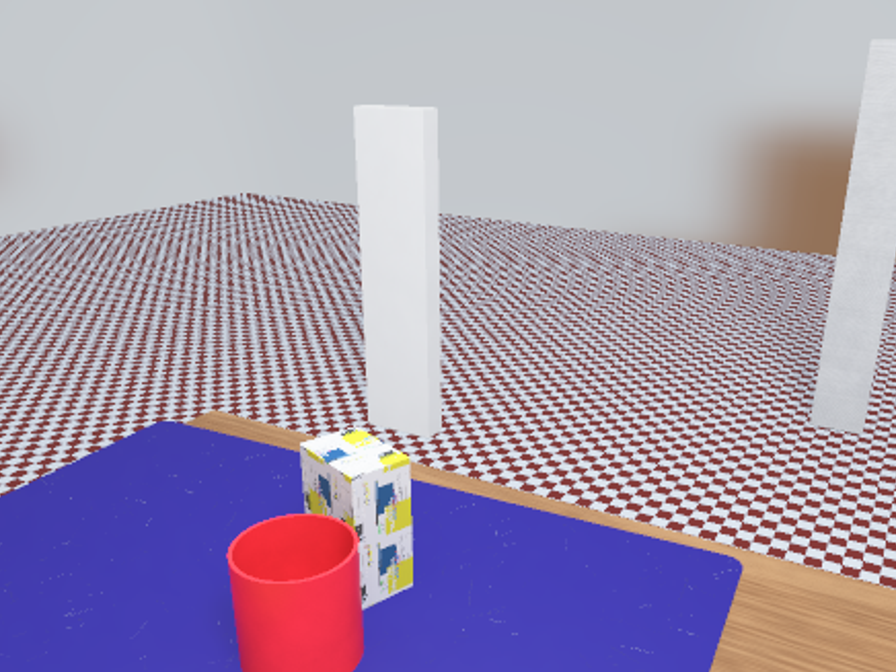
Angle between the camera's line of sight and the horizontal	18°
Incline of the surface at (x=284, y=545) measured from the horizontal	90°
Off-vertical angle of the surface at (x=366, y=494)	0°
